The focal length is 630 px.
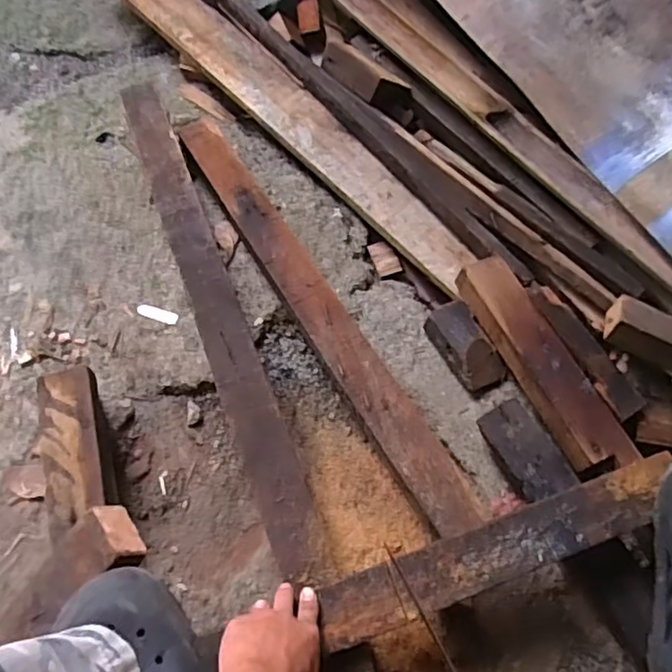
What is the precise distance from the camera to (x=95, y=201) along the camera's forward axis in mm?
979

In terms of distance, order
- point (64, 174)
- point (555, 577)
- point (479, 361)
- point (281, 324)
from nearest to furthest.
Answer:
point (555, 577) → point (479, 361) → point (281, 324) → point (64, 174)

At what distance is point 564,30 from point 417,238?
37.2cm

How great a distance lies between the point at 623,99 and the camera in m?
0.868

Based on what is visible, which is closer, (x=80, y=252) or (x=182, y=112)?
(x=80, y=252)

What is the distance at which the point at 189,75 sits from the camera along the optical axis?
3.562 feet

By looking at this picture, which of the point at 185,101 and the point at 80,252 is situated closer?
the point at 80,252

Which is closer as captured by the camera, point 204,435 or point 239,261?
point 204,435

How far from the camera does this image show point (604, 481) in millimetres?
649

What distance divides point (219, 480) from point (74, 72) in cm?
81.6

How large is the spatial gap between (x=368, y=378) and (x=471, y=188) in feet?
1.049

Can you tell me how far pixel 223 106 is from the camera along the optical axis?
1.054 m

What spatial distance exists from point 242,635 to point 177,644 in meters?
0.074

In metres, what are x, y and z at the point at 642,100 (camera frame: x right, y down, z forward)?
(0.416, -0.319, 0.851)

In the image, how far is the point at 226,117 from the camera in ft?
3.429

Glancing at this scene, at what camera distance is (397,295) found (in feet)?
2.937

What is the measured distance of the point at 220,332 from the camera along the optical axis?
2.547 feet

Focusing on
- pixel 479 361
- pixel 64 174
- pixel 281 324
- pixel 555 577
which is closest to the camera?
pixel 555 577

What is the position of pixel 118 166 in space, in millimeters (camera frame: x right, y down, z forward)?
(-349, -273, 1009)

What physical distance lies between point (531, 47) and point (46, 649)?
37.08 inches

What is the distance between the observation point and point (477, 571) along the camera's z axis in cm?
61.3

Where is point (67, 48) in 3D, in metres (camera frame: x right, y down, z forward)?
(-0.498, -0.533, 1.167)

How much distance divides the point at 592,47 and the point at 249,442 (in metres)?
0.727
